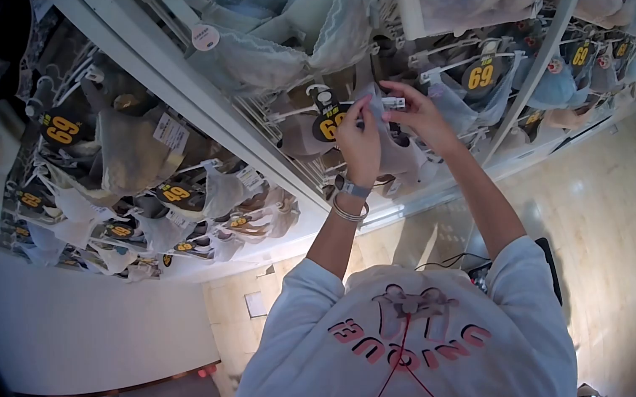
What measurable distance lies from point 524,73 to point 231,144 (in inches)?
29.53

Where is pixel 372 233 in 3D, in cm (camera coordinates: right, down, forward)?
(31.8, 20.5, 148.5)

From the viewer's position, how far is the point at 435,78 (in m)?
0.399

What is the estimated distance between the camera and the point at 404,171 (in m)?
0.514

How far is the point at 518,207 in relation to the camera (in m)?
1.257

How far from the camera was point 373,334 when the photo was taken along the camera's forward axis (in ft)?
0.943

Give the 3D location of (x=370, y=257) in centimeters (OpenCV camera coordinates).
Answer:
(29.8, 34.7, 146.0)

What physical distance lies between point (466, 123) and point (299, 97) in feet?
1.180

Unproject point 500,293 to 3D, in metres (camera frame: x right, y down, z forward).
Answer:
(0.256, 0.141, 0.286)

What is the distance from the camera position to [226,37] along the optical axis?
0.249 m

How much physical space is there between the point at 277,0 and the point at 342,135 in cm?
24.1

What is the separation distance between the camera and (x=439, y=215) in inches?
54.60

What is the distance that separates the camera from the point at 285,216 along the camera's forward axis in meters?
0.884

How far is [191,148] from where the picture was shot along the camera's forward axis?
138.8 cm

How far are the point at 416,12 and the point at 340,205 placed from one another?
31.9 centimetres

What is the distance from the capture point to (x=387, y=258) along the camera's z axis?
4.758 ft

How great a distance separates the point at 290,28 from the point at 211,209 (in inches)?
17.29
